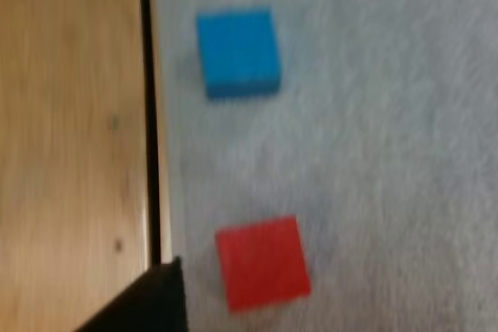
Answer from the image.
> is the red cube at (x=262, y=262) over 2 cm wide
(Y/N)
Y
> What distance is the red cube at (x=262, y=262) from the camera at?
30.1 cm
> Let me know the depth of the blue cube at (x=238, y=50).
32.6 cm
